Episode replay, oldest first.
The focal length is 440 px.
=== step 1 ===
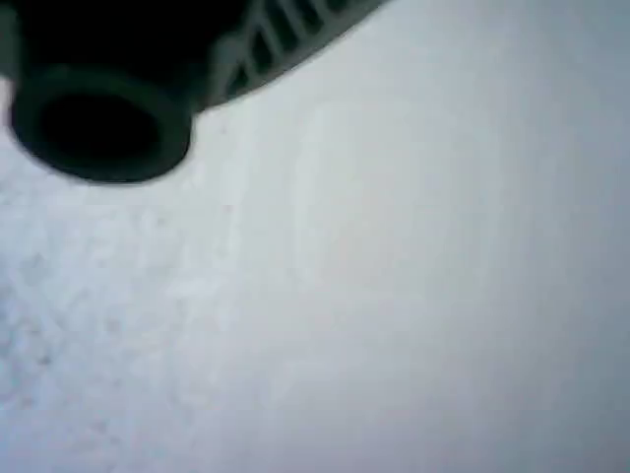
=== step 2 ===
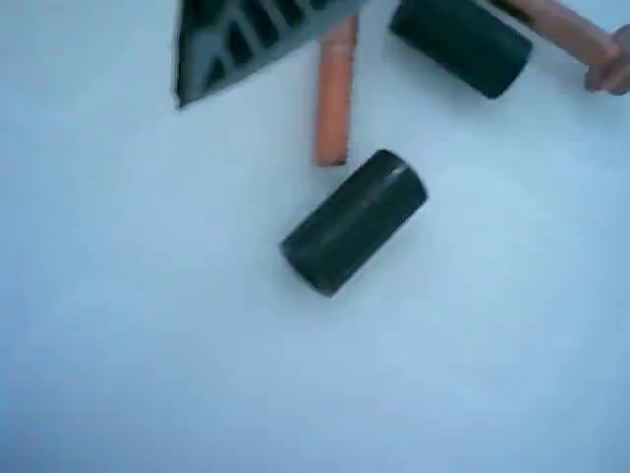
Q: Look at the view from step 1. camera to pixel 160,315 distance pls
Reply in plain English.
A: Looks like 26.8 centimetres.
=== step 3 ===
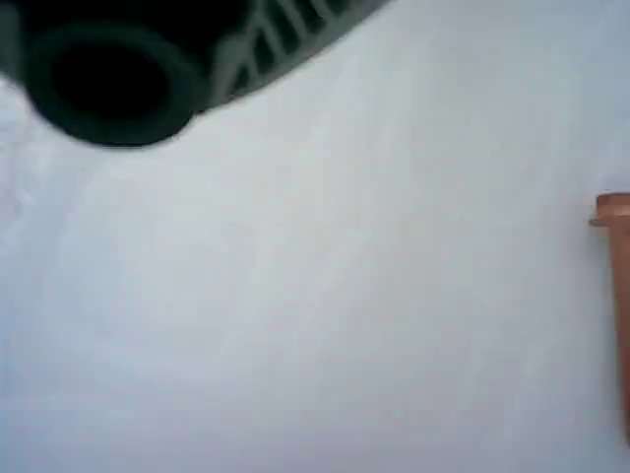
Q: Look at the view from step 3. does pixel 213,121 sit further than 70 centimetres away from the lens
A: nope
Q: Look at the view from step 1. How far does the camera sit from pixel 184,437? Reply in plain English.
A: Looks like 28.3 centimetres.
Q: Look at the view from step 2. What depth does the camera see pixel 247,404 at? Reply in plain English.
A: The depth is 25.5 centimetres.
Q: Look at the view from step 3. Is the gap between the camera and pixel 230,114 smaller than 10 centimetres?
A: nope
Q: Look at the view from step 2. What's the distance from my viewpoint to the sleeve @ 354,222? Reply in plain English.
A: I'd estimate 20.0 centimetres.
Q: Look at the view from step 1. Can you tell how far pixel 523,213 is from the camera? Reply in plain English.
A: Approximately 25.5 centimetres.
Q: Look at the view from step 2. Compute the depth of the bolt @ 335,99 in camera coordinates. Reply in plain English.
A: It's 21.9 centimetres away.
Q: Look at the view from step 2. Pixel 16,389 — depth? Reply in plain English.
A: The depth is 26.8 centimetres.
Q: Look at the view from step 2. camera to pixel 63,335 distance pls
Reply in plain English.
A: 26.3 centimetres.
